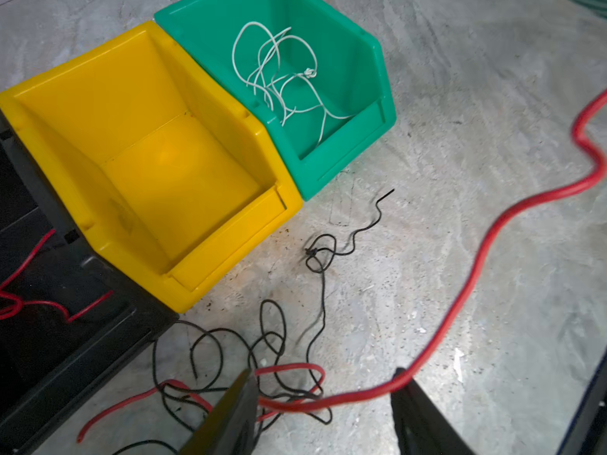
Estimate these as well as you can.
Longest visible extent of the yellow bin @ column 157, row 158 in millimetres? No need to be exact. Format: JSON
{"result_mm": 184}
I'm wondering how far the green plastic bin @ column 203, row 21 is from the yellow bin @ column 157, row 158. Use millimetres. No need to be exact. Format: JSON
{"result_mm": 122}
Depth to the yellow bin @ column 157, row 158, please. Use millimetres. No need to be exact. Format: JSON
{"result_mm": 252}
